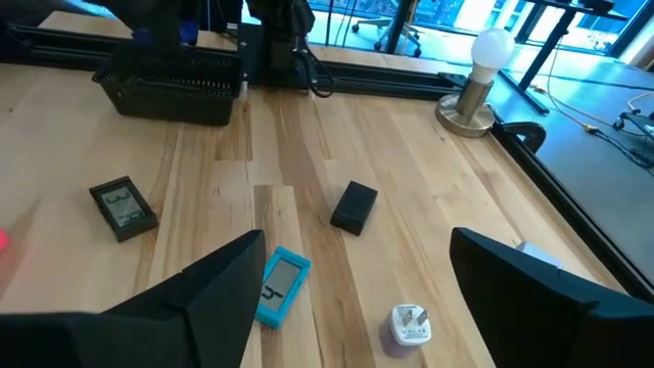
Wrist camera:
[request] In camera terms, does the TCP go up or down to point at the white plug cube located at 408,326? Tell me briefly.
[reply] Move the hand down.
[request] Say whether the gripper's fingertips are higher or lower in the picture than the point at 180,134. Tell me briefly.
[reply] In the picture, the gripper's fingertips appear lower than the point at 180,134.
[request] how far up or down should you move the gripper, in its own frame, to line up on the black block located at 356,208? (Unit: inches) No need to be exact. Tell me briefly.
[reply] It's 4in down.
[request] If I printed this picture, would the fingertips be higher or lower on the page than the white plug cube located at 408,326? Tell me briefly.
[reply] In the picture, the fingertips appear higher than the white plug cube located at 408,326.
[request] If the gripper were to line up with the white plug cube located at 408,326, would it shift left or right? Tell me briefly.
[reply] Right, that's it.
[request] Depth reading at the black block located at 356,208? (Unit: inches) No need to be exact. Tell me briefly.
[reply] Approximately 14in.
